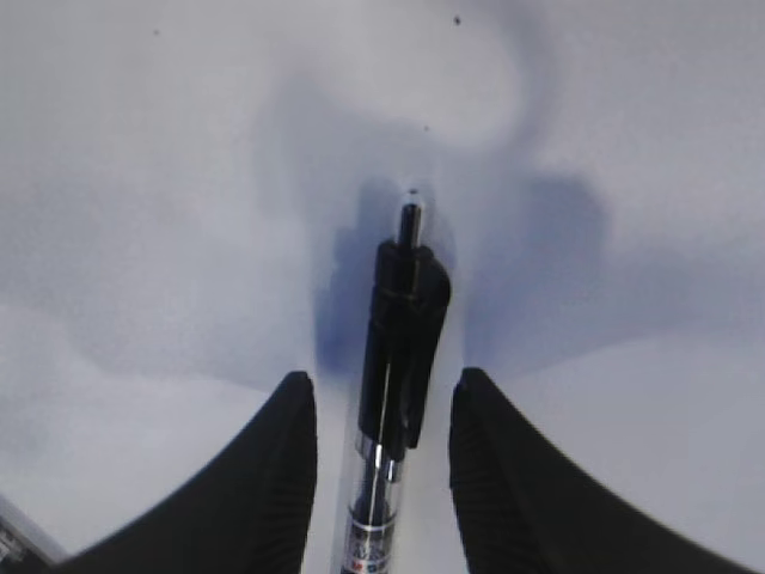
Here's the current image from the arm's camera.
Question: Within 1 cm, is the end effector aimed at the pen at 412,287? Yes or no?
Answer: no

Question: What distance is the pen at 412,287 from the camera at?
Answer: Maybe 11.6 cm.

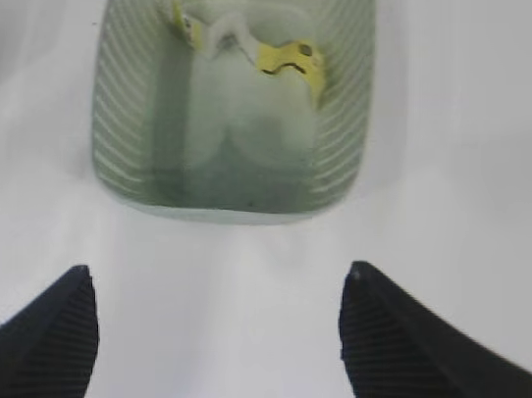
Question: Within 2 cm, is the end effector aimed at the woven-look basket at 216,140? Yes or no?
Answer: no

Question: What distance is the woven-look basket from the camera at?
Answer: Maybe 35.1 cm.

